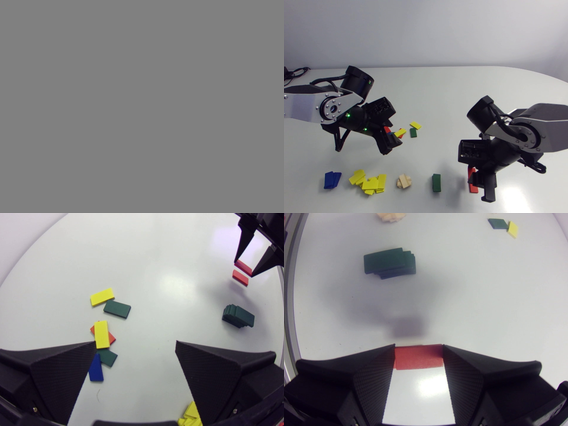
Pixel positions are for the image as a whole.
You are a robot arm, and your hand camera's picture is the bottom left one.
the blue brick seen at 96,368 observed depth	7.1 in
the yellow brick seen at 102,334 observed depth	7.6 in
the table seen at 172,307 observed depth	8.4 in
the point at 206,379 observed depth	2.7 in
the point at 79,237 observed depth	12.0 in
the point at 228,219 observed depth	12.6 in
